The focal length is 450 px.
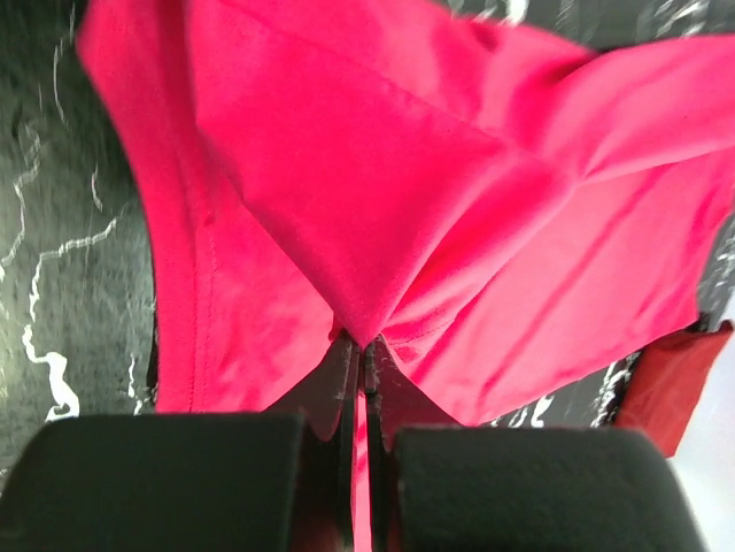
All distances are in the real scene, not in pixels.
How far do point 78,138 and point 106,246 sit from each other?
4.6cm

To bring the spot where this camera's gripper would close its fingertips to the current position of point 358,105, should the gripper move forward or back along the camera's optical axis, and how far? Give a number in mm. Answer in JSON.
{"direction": "forward", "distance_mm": 41}

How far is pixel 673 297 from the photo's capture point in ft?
1.72

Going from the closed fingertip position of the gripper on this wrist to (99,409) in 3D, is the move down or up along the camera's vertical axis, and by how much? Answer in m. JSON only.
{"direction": "down", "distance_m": 0.046}

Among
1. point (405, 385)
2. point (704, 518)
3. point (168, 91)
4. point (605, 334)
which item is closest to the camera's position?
point (405, 385)

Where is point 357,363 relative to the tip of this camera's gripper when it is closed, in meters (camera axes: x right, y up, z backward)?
(-0.001, -0.001, 0.040)

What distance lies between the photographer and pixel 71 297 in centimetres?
19.7

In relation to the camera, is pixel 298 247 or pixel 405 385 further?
pixel 298 247

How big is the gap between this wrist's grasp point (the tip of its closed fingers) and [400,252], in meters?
0.04

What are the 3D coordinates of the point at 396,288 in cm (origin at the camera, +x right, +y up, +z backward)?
(0.9, -0.3, -15.4)

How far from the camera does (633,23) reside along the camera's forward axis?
32.0cm

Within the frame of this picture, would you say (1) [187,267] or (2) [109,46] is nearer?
(2) [109,46]

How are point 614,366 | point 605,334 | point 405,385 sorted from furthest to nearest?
point 614,366 → point 605,334 → point 405,385

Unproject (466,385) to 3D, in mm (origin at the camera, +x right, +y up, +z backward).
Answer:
(81, -88, -372)

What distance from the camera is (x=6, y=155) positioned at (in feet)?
0.55

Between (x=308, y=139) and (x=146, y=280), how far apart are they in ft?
0.34

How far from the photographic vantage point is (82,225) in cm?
18.9

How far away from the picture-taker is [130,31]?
16.6 centimetres

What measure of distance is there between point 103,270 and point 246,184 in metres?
0.09

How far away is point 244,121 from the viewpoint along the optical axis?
0.17 m

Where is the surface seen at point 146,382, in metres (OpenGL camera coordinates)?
(-0.116, -0.053, -0.231)

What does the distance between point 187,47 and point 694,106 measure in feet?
1.26

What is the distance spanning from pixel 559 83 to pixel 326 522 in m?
0.31

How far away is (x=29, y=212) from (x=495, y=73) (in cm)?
24.7

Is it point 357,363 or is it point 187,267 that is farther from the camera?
point 187,267

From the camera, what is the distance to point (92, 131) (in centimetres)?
17.8

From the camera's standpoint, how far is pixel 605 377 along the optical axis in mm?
526
